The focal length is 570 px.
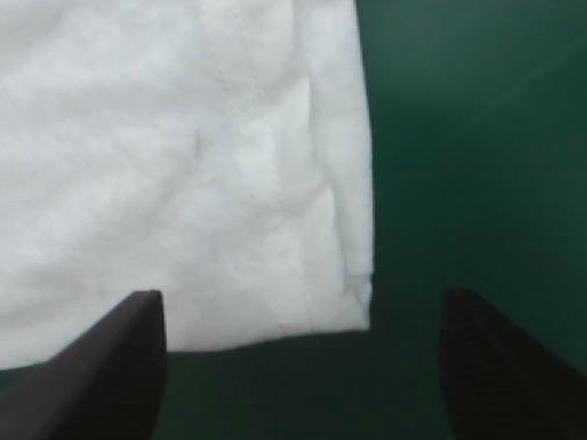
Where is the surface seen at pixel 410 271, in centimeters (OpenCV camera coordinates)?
(2.8, 1.2, 14.0)

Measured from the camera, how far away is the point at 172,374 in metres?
0.157

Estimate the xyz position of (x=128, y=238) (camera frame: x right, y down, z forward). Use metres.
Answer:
(-0.039, 0.004, 0.137)

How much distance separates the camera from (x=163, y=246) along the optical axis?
137 mm

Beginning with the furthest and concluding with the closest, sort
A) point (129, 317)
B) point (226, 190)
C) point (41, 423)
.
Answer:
point (226, 190) > point (129, 317) > point (41, 423)

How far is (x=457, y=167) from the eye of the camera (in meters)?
0.128

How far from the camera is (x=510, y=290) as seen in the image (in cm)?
14.1

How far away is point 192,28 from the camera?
0.117 m

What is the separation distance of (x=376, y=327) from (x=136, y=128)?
7.6cm

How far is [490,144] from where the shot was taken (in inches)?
4.94

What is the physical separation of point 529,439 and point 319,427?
8.8 cm

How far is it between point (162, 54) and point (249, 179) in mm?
33

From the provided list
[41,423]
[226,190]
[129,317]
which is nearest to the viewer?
[41,423]

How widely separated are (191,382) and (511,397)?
93mm

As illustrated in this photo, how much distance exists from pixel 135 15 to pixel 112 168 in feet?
0.112

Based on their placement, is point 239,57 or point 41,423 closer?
point 41,423

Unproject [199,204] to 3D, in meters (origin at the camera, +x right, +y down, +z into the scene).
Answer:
(-0.021, -0.004, 0.132)

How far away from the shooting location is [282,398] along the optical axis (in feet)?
0.519

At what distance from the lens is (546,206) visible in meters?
0.131

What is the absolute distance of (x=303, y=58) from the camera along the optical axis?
0.389 ft

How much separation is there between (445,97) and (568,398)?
66 millimetres
